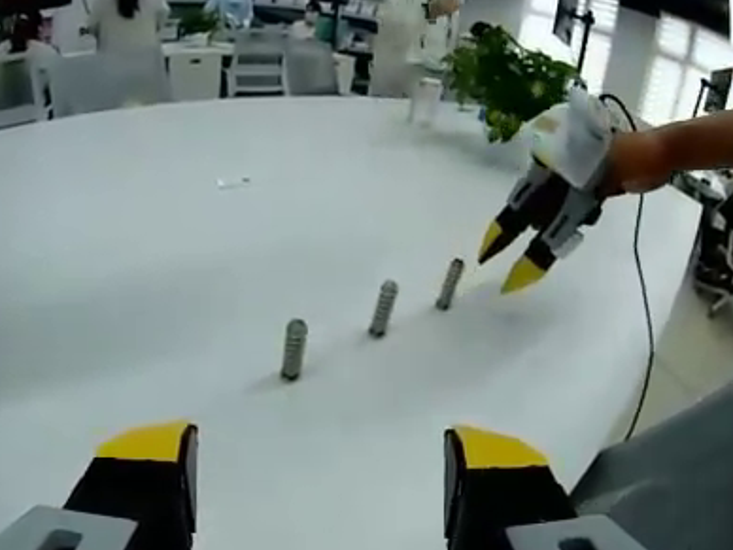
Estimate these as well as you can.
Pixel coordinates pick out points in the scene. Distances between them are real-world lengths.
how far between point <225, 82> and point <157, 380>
301.8 centimetres
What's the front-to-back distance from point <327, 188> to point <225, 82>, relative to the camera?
206.5 centimetres
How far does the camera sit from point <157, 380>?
27.4 centimetres
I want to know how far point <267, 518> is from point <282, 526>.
1.1 centimetres
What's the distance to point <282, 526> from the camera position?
20.9 centimetres
